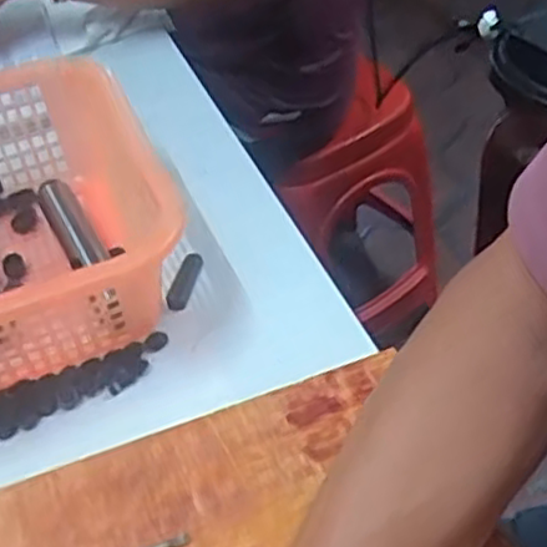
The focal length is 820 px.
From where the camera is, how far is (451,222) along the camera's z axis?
1.556m

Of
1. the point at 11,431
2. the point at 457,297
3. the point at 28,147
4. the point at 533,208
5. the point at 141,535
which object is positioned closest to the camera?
the point at 533,208

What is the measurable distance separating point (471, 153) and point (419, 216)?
0.494m

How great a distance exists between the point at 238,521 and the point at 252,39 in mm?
644

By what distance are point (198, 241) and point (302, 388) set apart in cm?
16.6

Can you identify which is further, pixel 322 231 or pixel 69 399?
pixel 322 231

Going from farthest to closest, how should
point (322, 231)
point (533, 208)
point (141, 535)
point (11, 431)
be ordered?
point (322, 231) → point (11, 431) → point (141, 535) → point (533, 208)

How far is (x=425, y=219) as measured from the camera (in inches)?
50.74

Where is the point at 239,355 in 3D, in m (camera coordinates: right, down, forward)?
(-0.022, 0.054, 0.535)

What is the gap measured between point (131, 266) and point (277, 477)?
14.0cm

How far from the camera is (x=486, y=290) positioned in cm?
36.2

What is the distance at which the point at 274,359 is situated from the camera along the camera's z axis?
546mm

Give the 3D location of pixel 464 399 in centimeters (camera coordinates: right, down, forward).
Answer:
(8.1, 5.3, 33.9)

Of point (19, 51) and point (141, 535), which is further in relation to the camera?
point (19, 51)

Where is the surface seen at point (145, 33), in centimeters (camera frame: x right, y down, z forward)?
(-12.6, -23.7, 83.2)

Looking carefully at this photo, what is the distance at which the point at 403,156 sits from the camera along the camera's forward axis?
1.167m

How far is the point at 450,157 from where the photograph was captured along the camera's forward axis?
5.745 feet

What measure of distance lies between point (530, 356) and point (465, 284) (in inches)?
1.84

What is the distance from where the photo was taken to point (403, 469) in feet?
1.091

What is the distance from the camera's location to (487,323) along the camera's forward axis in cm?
34.8

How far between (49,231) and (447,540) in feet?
1.274

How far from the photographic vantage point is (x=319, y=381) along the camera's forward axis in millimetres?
471

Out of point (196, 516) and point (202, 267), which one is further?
point (202, 267)
